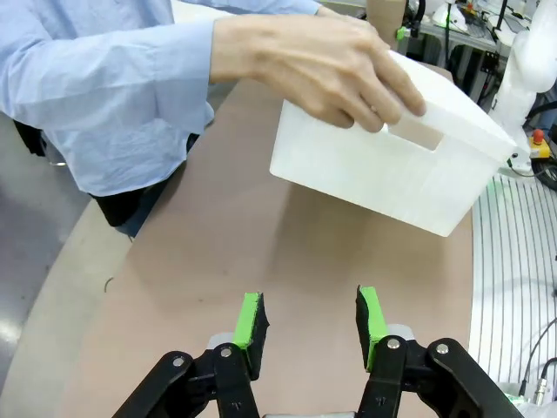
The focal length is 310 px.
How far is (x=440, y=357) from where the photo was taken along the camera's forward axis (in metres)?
0.089

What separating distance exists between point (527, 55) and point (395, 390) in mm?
833

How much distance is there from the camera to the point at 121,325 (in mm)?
453

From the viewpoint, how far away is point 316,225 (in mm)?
548

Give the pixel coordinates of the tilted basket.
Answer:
(392,165)

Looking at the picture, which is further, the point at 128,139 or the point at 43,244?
the point at 43,244

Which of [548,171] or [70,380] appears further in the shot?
[548,171]

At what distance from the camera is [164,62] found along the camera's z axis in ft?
0.693

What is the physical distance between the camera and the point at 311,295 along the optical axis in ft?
1.567

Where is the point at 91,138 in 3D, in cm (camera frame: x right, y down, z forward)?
(-31.6, -14.3, 43.6)

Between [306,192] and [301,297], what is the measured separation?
20.8 cm

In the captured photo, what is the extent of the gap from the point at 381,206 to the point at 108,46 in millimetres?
334

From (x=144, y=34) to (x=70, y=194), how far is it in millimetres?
2122

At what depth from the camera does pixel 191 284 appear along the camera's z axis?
1.619 ft

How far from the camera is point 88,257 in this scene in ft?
5.095

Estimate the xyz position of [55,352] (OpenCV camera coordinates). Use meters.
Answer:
(-1.194, 0.659, 1.236)

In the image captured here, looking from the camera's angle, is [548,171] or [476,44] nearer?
[548,171]

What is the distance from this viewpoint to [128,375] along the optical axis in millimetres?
409
